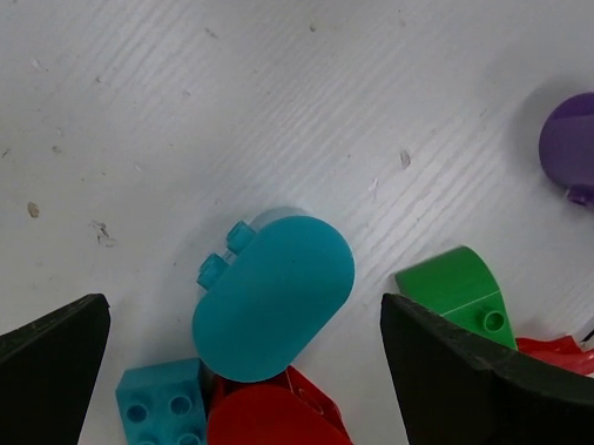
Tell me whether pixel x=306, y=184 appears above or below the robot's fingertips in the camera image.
above
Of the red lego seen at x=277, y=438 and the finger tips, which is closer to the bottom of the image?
the red lego seen at x=277, y=438
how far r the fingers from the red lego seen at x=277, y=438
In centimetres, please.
5.3
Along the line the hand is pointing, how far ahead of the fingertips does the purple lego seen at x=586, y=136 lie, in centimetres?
5.0
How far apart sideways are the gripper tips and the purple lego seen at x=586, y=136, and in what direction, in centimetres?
right 12.1
